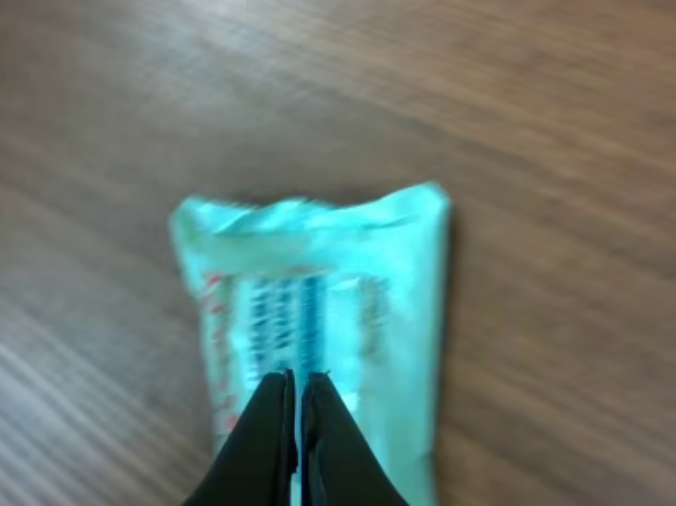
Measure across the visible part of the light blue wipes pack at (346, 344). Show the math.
Real size ≈ 7.5 cm
Edge pixels: (201, 344), (439, 344)
Apparent size = 439 − 201 = 238 px
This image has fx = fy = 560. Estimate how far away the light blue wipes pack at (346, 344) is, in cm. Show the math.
Distance = focal length × real size ÷ apparent size = 560 × 7.5 ÷ 238 = 17.6 cm
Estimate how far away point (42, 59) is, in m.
0.22
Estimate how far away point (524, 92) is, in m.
0.16
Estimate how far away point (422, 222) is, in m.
0.16
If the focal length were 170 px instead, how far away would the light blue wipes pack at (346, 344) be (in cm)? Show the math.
Distance = focal length × real size ÷ apparent size = 170 × 7.5 ÷ 238 = 5.4 cm
